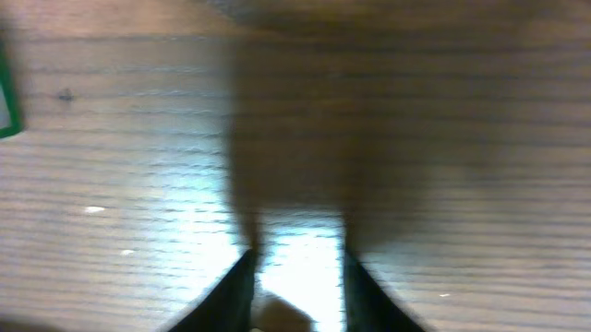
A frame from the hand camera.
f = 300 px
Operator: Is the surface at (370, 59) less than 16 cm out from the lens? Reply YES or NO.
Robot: YES.
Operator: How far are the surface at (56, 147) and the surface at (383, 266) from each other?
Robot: 10.7 cm.
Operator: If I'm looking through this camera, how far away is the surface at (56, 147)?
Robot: 8.9 cm.
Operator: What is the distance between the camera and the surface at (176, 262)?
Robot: 10.1 cm.
